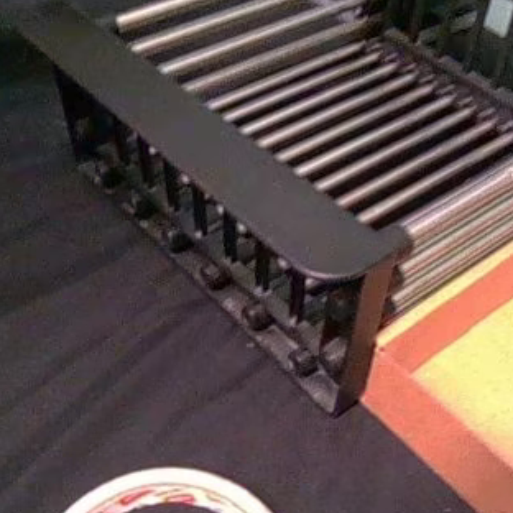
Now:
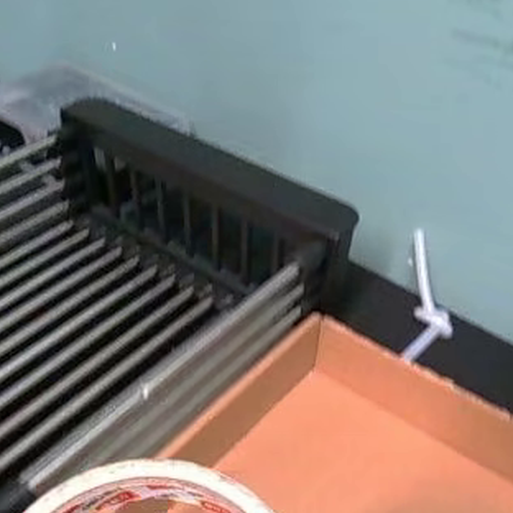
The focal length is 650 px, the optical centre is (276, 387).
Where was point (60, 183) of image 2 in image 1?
out of view
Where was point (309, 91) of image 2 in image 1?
out of view
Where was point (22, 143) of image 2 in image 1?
out of view
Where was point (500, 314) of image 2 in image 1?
out of view
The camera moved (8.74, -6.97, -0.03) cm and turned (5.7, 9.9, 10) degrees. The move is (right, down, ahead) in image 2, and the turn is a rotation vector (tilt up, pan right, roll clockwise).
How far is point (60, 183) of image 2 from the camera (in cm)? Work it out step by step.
Same point in image 1: out of view, so can't triangulate
Depth: about 41.9 cm
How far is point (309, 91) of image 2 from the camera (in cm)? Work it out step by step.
Same point in image 1: out of view, so can't triangulate
Depth: about 40.4 cm
